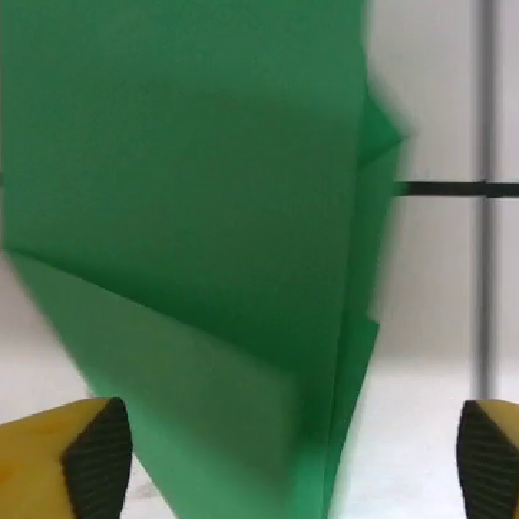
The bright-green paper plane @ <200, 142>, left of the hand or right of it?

Left.

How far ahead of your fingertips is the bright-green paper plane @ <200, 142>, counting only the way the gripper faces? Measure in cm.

7.2cm.

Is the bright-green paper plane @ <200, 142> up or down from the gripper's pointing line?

Up.

